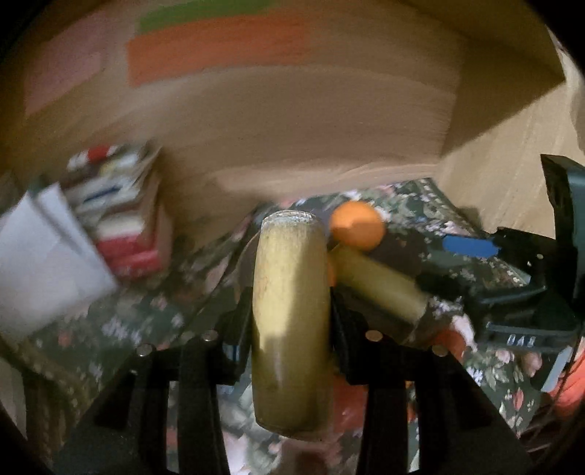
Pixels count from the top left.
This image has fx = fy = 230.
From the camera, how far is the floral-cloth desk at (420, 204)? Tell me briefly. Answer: Along the camera's viewing axis, the floral-cloth desk at (420, 204) is 35.7 cm out.
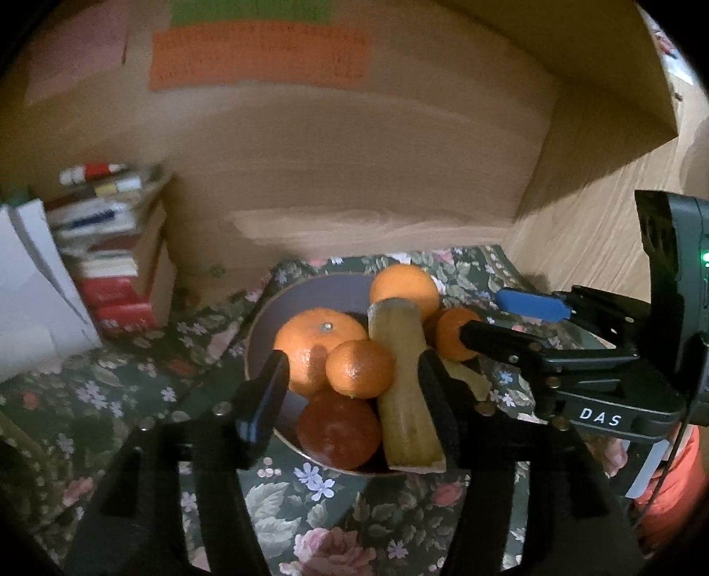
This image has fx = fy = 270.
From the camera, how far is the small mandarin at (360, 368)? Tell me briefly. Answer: Along the camera's viewing axis, the small mandarin at (360, 368) is 12.9 cm out.
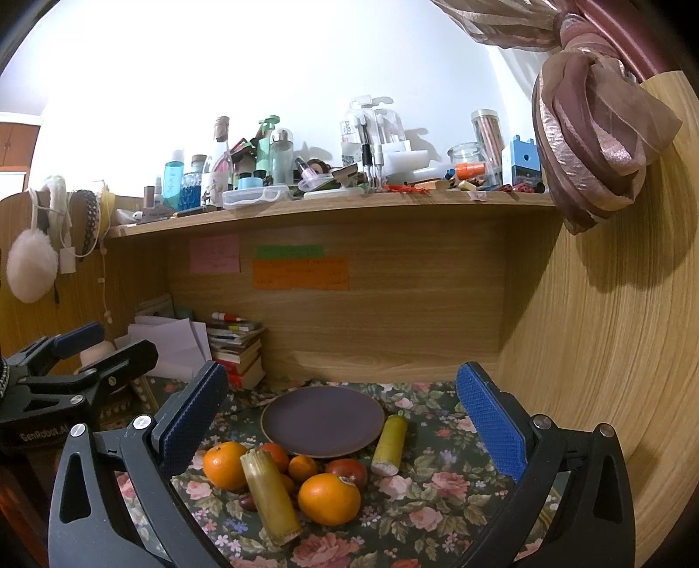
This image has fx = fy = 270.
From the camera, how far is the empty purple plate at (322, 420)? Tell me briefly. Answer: Along the camera's viewing axis, the empty purple plate at (322, 420) is 40.5 cm out.
